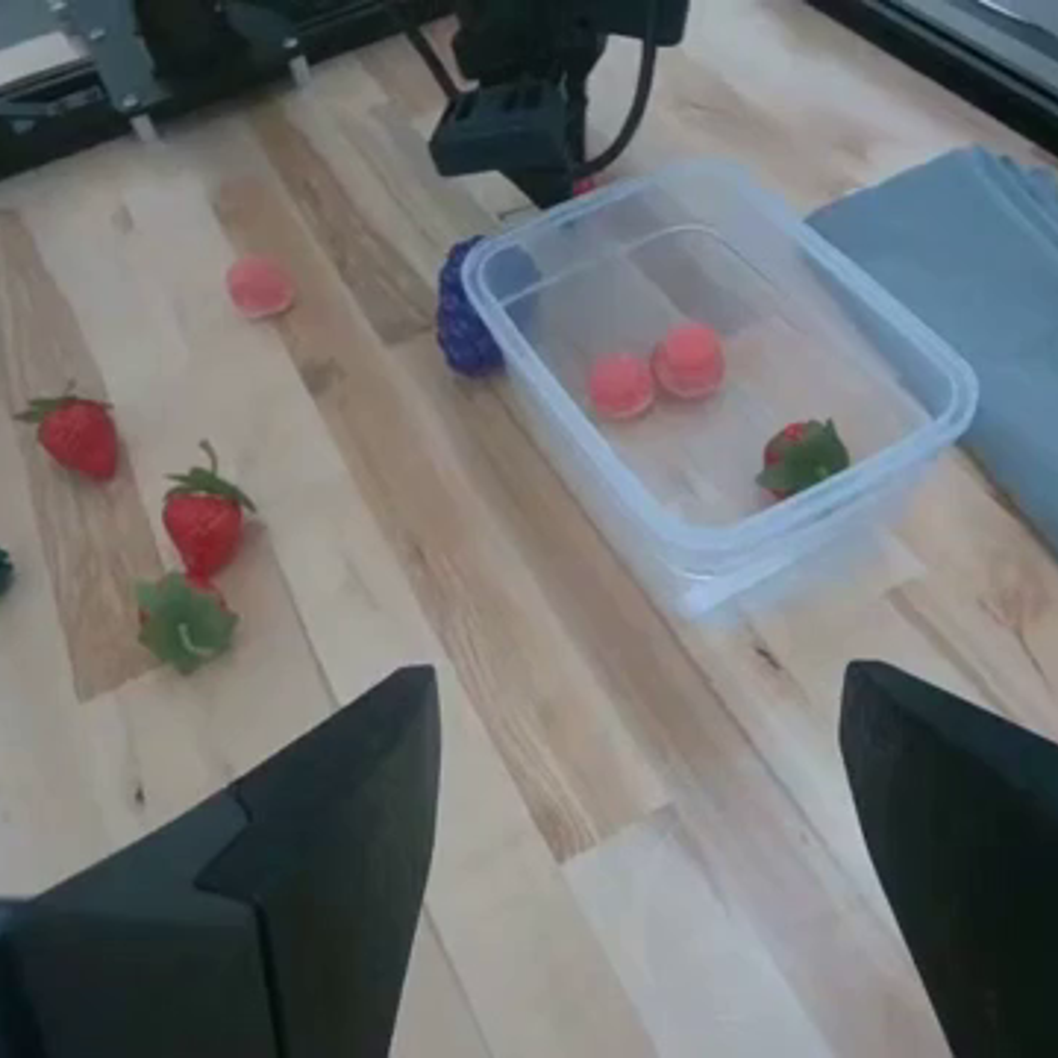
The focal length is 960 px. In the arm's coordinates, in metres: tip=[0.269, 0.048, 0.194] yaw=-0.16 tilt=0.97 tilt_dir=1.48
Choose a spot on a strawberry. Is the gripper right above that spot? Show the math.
Strawberry: at (207, 504)
Spot straight below the gripper: (658, 1009)
Error right in the image ≈ -0.172 m
Error up in the image ≈ 0.184 m
Image right, in the arm's axes = (cos(yaw), sin(yaw)) = (cos(-0.16), sin(-0.16)) = (0.987, -0.159)
Image up, in the arm's axes = (-sin(yaw), cos(yaw)) = (0.159, 0.987)
Move = error right × image right + error up × image up = -0.172 × (0.987, -0.159) + 0.184 × (0.159, 0.987) = (-0.141, 0.209) m
Target = tip + move = (0.269, 0.048) + (-0.141, 0.209) = (0.128, 0.257) m
Distance to move = √((-0.141)² + 0.209²) = 0.252 m
Lined up (within 0.02 m)? 0.252 ≥ 0.02, so no
